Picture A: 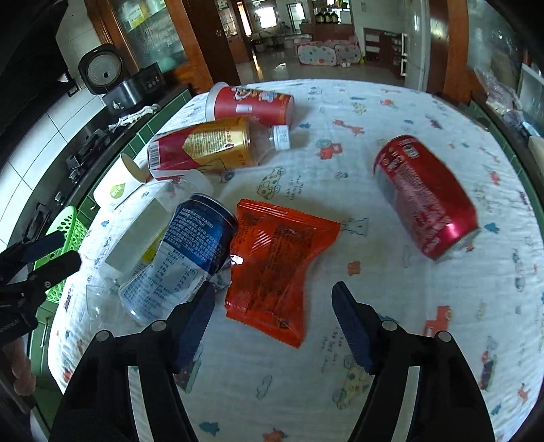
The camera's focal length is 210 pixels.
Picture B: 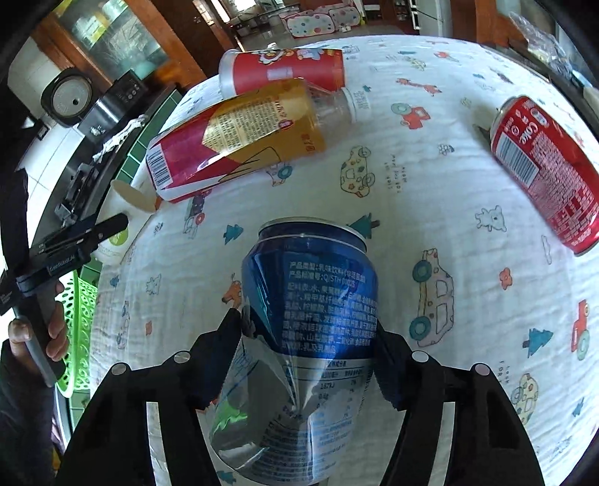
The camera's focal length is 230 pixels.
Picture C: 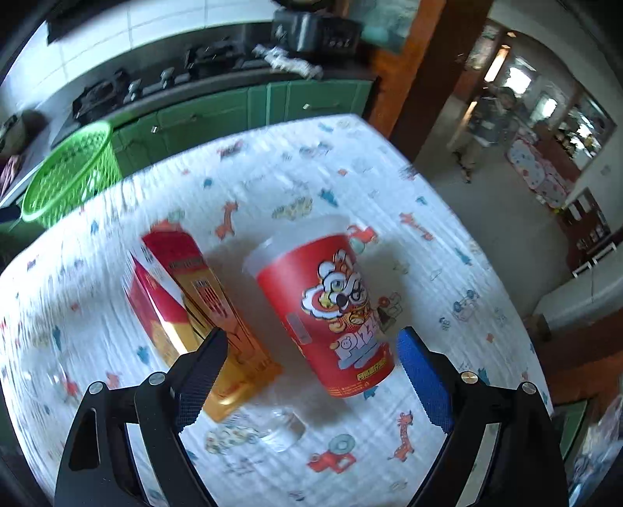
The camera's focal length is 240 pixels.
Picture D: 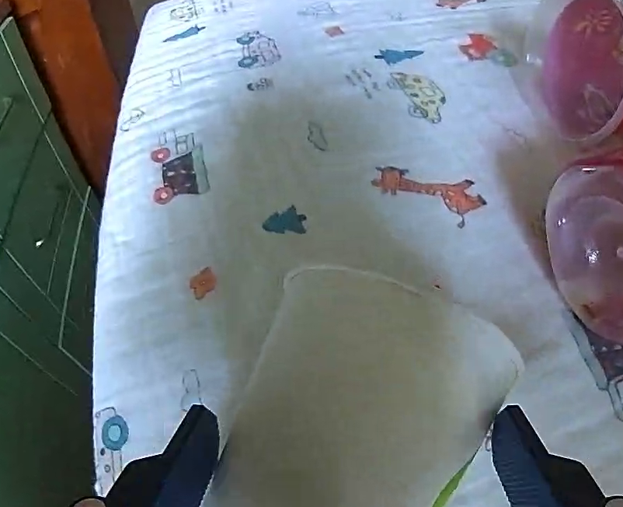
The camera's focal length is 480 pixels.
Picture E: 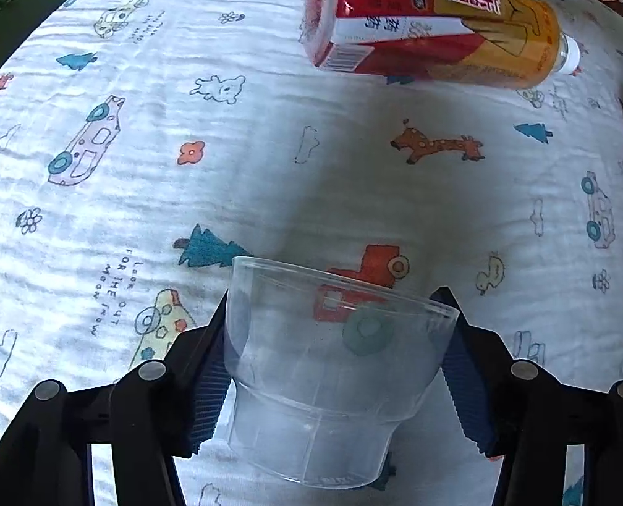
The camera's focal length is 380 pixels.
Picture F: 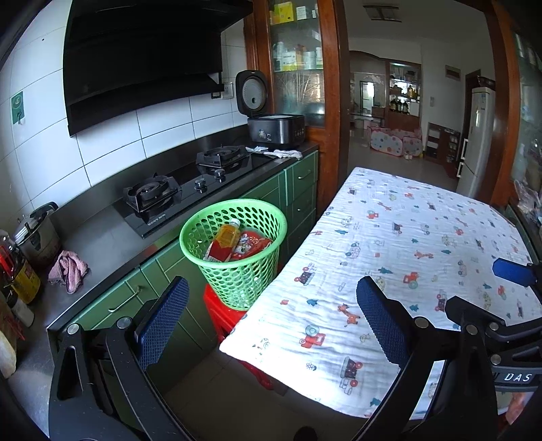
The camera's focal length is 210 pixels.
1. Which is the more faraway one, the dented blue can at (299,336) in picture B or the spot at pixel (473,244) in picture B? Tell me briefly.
The spot at pixel (473,244) in picture B, I'd say.
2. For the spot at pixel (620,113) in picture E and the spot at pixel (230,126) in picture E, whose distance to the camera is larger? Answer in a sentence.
I'd go with the spot at pixel (620,113) in picture E.
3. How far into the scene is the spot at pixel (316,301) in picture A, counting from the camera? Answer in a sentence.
It's 160 millimetres away.
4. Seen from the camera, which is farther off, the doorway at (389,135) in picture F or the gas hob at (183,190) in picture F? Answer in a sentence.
The farther one is the doorway.
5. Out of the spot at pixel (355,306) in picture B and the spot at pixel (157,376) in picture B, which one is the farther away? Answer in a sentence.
My answer is the spot at pixel (355,306) in picture B.
